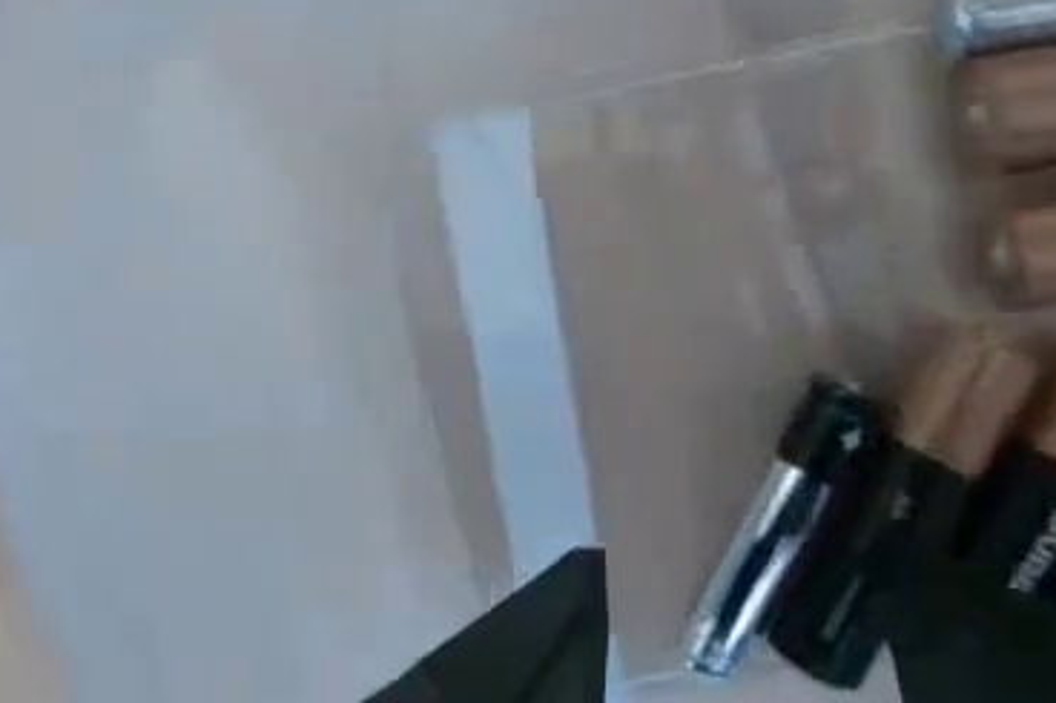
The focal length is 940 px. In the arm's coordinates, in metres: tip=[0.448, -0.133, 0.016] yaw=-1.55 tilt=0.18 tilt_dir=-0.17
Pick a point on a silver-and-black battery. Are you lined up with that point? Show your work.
Silver-and-black battery: pixel (779, 543)
Where the gripper would land: (746, 557)
Error right in the image ≈ 0.005 m
Error up in the image ≈ 0.002 m
Image right, in the arm's axes = (cos(yaw), sin(yaw)) = (cos(-1.55), sin(-1.55)) = (0.021, -1.000)
Image up, in the arm's axes = (-sin(yaw), cos(yaw)) = (1.000, 0.021)
Move = error right × image right + error up × image up = 0.005 × (0.021, -1.000) + 0.002 × (1.000, 0.021) = (0.002, -0.005) m
Goal = tip + move = (0.448, -0.133) + (0.002, -0.005) = (0.450, -0.138) m
Distance to move = √(0.002² + (-0.005)²) = 0.005 m
Lined up (within 0.02 m)? 0.005 < 0.02, so yes
